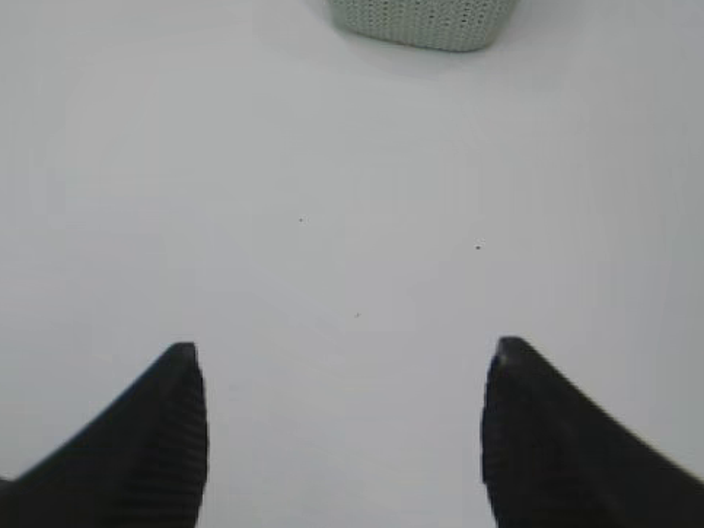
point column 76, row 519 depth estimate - 0.072 metres
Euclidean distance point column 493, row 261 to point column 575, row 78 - 0.164 metres
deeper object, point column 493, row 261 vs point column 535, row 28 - point column 535, row 28
